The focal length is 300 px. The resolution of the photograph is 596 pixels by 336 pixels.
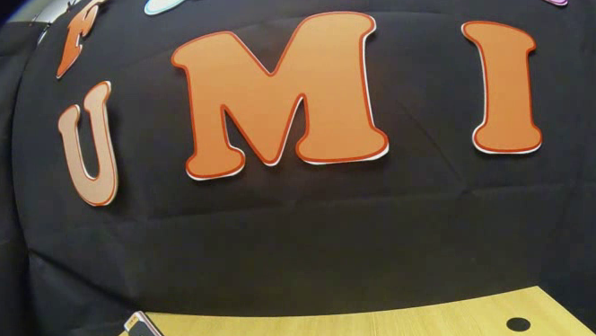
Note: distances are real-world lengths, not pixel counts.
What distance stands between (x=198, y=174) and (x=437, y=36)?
50.5 cm

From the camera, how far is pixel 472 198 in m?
0.446

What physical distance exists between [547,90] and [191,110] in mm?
664

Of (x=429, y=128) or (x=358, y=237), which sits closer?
(x=429, y=128)

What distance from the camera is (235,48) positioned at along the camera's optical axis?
1.531 feet

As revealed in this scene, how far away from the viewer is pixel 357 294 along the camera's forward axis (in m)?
0.528

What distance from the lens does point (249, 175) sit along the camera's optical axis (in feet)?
1.648

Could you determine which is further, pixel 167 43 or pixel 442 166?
pixel 167 43

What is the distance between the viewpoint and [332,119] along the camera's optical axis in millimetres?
459

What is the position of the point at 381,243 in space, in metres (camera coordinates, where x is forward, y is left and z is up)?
(0.493, -0.151, -0.153)

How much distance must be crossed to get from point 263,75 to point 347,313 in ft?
1.868

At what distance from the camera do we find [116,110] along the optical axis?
0.526 m

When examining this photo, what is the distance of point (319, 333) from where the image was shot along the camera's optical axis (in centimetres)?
49.8

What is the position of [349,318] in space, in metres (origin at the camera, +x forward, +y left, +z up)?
(0.536, -0.106, -0.366)

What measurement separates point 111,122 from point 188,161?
0.773 feet

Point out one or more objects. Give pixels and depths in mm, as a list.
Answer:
- black cloth wall (349, 240): 501 mm

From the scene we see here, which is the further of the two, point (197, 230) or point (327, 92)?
point (197, 230)

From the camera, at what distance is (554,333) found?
28.5 centimetres
